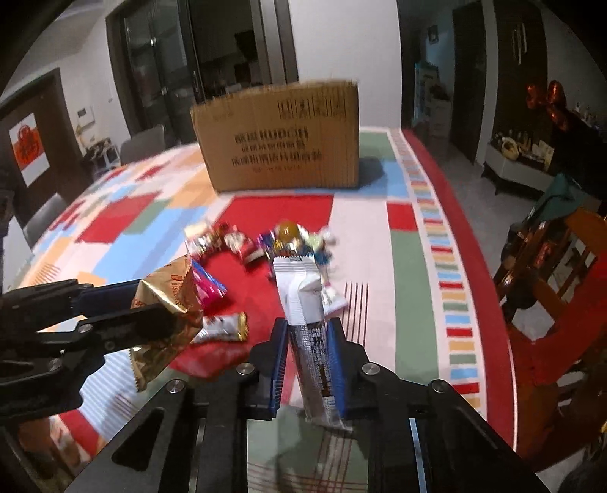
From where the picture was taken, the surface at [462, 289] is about 18.4 centimeters away.
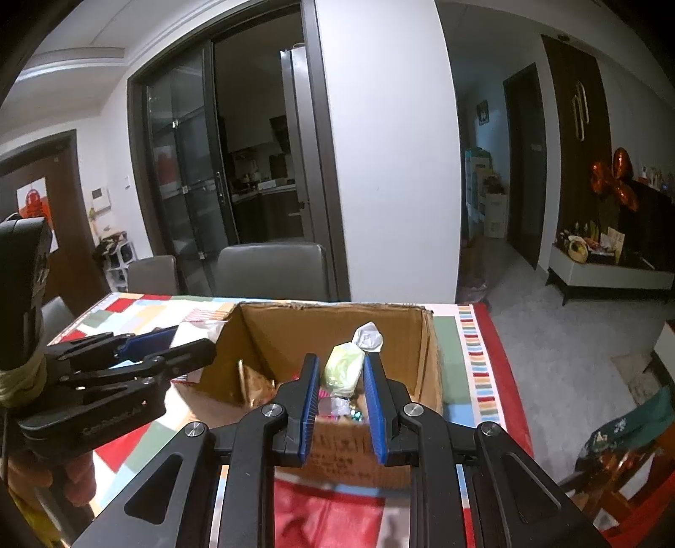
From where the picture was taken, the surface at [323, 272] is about 63.8 centimeters away.
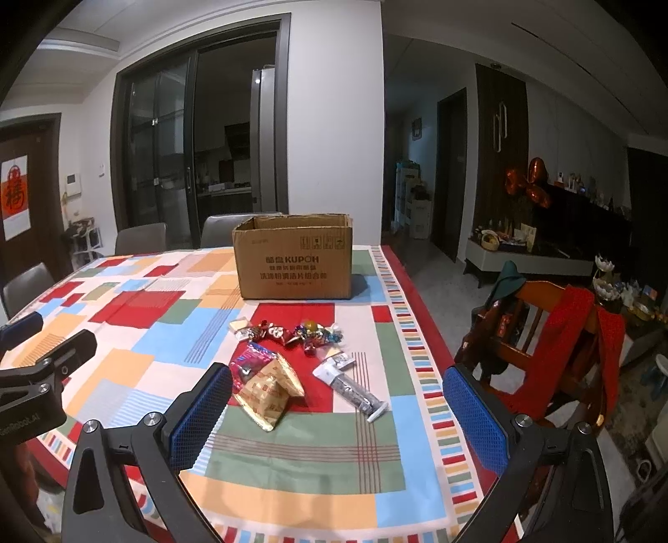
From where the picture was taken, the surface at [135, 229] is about 90.3 centimeters away.
